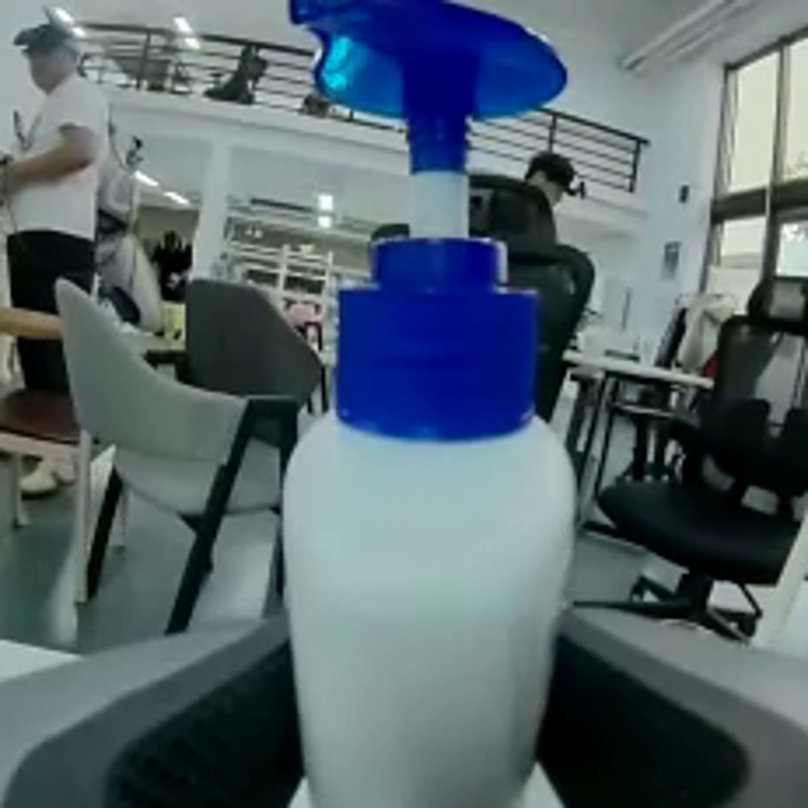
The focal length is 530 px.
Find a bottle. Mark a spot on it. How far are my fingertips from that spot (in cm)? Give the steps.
Where the fingertips would meet: at (446, 593), depth ≈ 11.0 cm
Bottle: at (428, 501), depth ≈ 6.2 cm
Forward = object depth − fingertip depth = 6.2 − 11.0 = -4.8 cm
Right of the fingertips ≈ -0.6 cm
Down from the fingertips ≈ -3.5 cm
Total distance = √(forward² + right² + down²) = √((-4.8)² + (-0.6)² + (-3.5)²) = 6.0 cm
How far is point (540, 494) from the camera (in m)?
0.066
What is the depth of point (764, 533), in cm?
117.6
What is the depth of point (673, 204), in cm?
568.9
